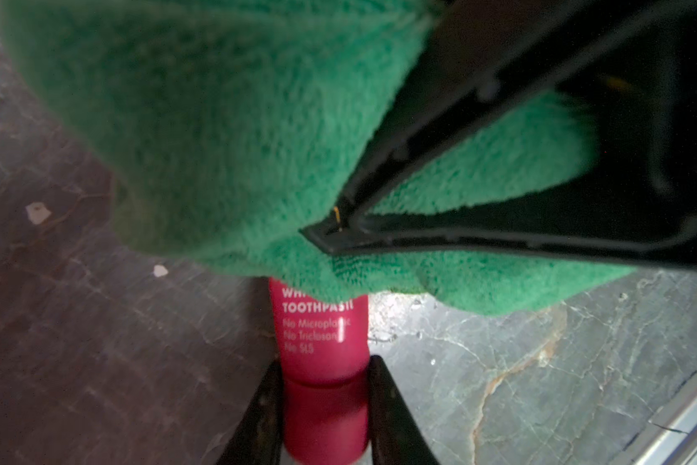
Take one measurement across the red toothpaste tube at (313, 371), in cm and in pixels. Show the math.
Real size ≈ 2.5 cm
Edges: (283, 372), (366, 370)
Size in pixels = √((366 − 283)² + (372 − 370)²) = 83 px
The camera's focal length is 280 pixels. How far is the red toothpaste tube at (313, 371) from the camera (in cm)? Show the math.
Distance = focal length × real size ÷ size in pixels = 280 × 2.5 ÷ 83 = 8.4 cm
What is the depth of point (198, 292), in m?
0.102
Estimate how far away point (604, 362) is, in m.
0.126
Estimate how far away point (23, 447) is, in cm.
9.2
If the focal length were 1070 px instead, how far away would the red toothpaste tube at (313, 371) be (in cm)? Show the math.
Distance = focal length × real size ÷ size in pixels = 1070 × 2.5 ÷ 83 = 32.2 cm
